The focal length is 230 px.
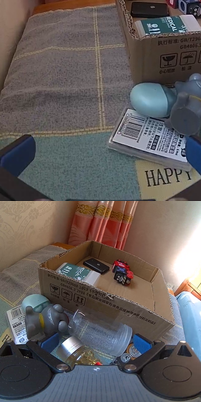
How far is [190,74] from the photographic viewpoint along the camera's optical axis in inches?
10.49

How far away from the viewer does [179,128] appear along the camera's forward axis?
21.2cm

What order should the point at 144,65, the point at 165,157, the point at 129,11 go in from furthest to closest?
the point at 129,11 → the point at 144,65 → the point at 165,157

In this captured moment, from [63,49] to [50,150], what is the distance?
0.171m

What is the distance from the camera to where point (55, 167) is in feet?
0.736

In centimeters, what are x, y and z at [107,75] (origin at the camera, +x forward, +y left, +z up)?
(30.7, -0.9, 3.3)

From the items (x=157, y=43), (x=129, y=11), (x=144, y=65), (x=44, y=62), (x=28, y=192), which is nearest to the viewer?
(x=28, y=192)

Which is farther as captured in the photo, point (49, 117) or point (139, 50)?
point (49, 117)

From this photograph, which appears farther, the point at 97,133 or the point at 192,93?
the point at 97,133

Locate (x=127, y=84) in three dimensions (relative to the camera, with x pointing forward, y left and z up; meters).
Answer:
(0.287, -0.034, 0.020)

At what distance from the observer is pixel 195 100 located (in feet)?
0.664

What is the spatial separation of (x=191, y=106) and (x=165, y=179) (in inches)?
2.86

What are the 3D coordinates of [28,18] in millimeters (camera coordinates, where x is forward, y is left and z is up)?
(455, 155, 173)

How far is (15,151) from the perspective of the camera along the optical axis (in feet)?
0.368

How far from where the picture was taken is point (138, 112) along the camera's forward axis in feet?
0.785

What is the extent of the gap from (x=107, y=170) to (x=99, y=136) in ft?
0.136

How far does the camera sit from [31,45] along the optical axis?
1.213ft

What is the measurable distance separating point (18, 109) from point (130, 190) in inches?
6.53

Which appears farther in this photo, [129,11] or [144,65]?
[129,11]

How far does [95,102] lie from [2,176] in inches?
8.10

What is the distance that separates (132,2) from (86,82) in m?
0.202

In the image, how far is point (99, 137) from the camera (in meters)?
0.245

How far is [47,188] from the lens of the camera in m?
0.209
